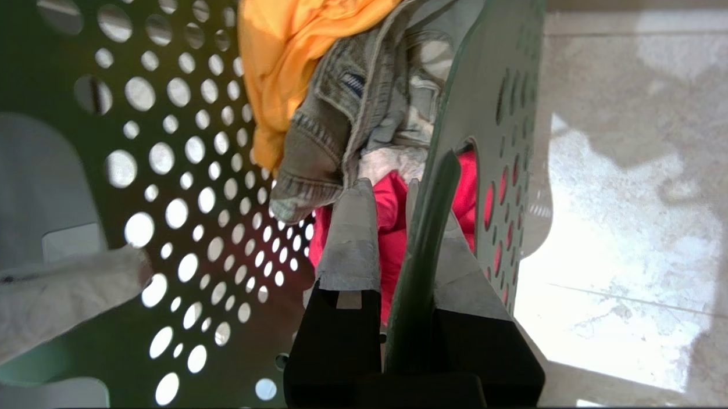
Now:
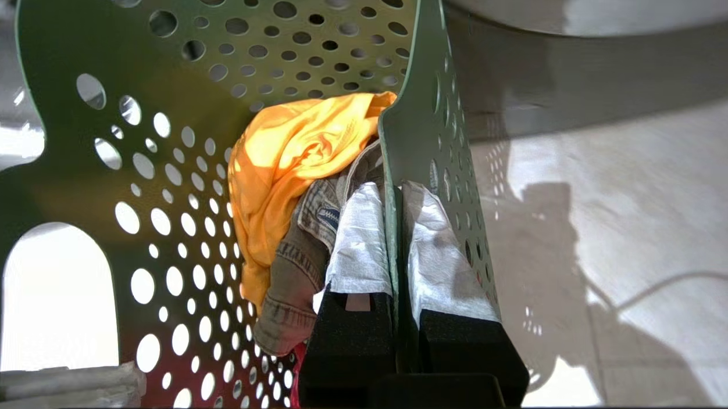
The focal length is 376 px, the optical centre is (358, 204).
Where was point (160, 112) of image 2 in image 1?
out of view
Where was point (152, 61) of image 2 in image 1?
out of view
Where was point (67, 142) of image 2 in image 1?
out of view
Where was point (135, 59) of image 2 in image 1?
out of view
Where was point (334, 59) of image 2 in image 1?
out of view
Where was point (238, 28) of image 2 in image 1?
out of view
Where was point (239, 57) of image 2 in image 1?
out of view
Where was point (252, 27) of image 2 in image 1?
out of view
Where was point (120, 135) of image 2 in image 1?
out of view
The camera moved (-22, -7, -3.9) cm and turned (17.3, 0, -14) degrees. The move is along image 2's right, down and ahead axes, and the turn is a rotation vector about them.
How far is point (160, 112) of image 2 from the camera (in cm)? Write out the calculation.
Match in image 1: out of view, so can't triangulate
Depth ≈ 20.6 cm
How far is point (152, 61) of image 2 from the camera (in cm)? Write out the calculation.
Match in image 1: out of view, so can't triangulate
Depth ≈ 20.1 cm
